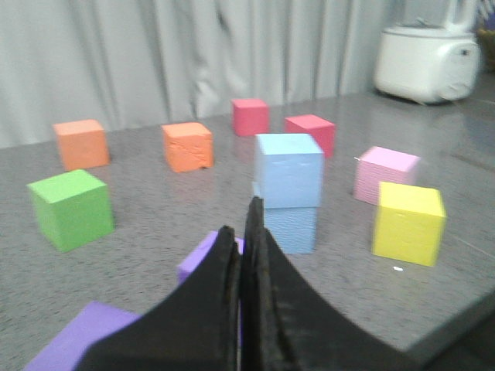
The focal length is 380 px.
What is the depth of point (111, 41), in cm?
69.3
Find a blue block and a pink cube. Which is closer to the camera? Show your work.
Blue block: pixel (288, 158), depth ~ 36.8 cm
Pink cube: pixel (380, 164), depth ~ 49.4 cm
Compare the depths: 36.8 < 49.4
Closer to the camera: blue block
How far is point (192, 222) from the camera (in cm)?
46.8
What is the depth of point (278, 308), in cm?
7.3
